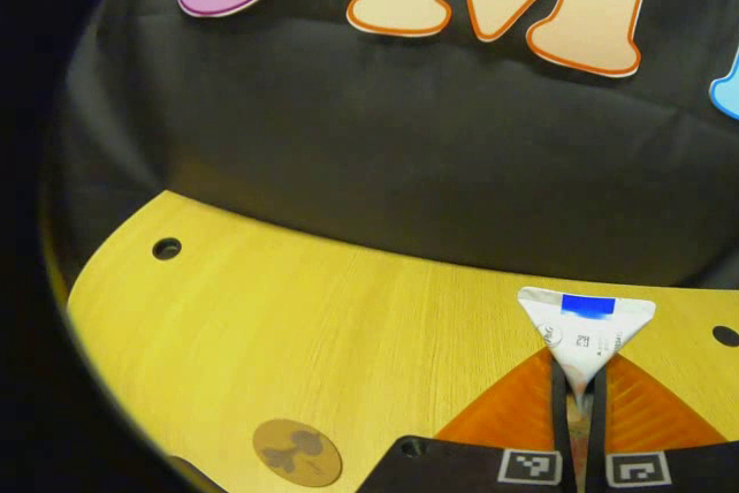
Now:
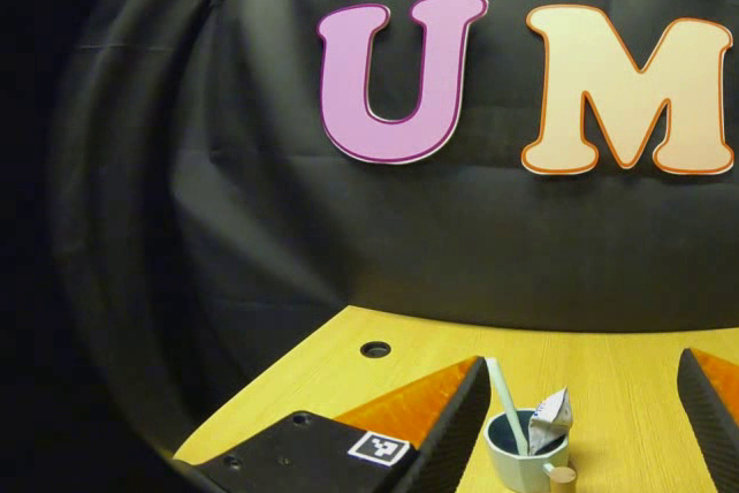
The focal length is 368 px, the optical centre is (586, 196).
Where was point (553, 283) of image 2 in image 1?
[366, 188]
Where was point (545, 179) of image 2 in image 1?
[373, 39]
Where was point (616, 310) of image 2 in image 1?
[442, 235]
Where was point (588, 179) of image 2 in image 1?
[431, 47]
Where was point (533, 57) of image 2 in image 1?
out of view
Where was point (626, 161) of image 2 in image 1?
[487, 32]
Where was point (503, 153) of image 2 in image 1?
[333, 7]
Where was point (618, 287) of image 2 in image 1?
[447, 205]
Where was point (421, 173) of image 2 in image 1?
[248, 30]
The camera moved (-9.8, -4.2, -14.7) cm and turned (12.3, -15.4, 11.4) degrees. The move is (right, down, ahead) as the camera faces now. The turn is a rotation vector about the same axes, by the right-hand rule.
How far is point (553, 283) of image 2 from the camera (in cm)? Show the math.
Same point in image 1: (366, 188)
Lens distortion: too large to triangulate
Depth ≈ 61.7 cm
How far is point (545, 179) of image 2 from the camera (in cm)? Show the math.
Same point in image 1: (373, 39)
Lens distortion: too large to triangulate
Depth ≈ 57.1 cm
